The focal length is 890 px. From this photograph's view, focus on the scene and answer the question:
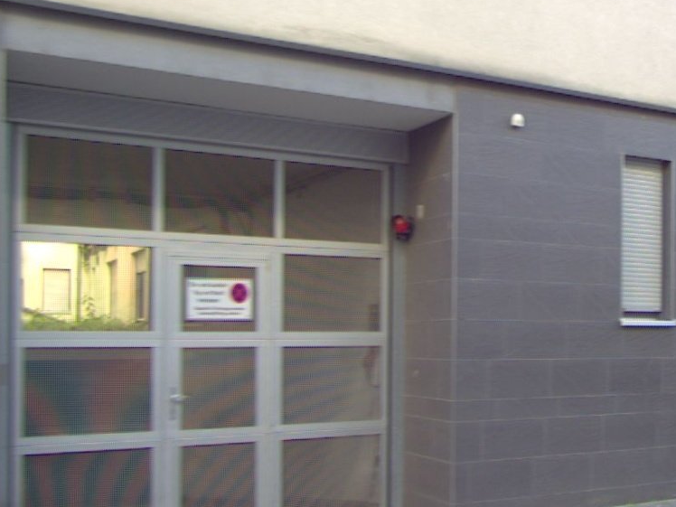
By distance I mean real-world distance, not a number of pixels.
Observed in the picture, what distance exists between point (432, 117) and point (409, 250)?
1.07 meters

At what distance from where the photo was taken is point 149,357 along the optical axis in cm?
662

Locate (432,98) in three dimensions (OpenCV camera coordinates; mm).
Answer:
(736, -1125, 6837)

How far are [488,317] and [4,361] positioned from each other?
11.3 ft

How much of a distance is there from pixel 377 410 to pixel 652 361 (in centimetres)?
241

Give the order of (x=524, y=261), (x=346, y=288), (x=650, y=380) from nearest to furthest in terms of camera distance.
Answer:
(x=524, y=261) < (x=650, y=380) < (x=346, y=288)

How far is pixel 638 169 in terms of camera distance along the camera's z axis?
7604 millimetres

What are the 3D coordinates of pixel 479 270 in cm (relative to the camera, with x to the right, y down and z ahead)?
(110, 13, 677)

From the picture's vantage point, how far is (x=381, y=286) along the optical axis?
740cm

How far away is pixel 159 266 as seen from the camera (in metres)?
6.70

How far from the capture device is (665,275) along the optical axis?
24.6 feet

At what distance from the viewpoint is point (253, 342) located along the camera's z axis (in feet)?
22.8

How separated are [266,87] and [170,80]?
2.18 ft

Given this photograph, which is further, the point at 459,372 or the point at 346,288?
the point at 346,288

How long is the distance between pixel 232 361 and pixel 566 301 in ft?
18.9

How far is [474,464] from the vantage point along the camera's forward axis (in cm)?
663

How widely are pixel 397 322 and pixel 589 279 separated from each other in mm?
1646

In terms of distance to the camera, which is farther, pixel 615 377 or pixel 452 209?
pixel 615 377

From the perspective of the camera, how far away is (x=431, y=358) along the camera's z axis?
6.85 meters

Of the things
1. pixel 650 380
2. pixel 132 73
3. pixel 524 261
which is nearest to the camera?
pixel 132 73

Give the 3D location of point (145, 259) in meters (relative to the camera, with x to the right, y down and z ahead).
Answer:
(-1.37, 0.06, 6.71)

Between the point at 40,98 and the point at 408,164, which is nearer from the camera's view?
the point at 40,98

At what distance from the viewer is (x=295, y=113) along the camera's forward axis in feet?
23.4
